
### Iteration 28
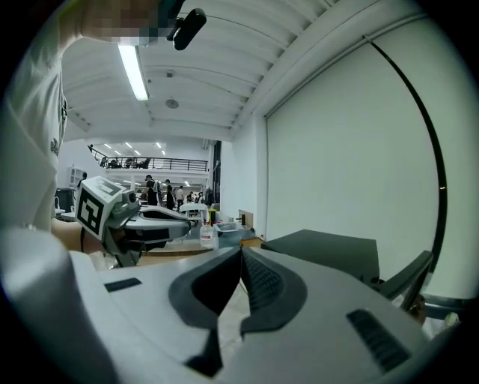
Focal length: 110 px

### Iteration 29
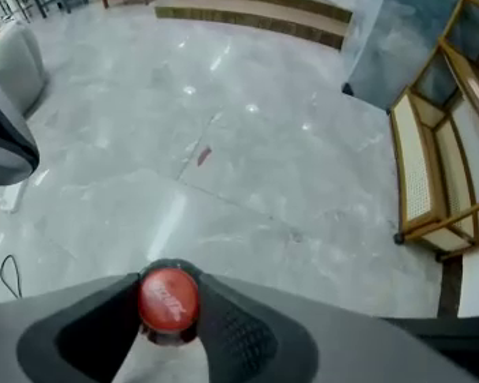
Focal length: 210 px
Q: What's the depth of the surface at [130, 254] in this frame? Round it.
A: It's 2 ft away.
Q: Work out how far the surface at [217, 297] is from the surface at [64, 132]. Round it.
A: Looks like 4 ft.
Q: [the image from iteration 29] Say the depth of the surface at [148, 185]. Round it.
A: Approximately 2 ft.
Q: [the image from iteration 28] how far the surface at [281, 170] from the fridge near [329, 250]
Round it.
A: Straight line: 4 ft.
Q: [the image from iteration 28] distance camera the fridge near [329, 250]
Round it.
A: About 1 ft.
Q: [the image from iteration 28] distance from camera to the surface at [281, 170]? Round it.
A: Looks like 5 ft.
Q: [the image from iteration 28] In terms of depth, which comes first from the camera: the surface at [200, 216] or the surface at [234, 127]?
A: Going with the surface at [234, 127].
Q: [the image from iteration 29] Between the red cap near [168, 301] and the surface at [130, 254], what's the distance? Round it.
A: It comes to 2 ft.
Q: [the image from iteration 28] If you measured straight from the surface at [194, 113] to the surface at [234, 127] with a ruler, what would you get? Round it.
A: It's about 3 ft.
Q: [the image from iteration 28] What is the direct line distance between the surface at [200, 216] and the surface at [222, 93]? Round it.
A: roughly 9 ft
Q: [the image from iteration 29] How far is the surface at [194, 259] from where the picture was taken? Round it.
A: 2 ft.
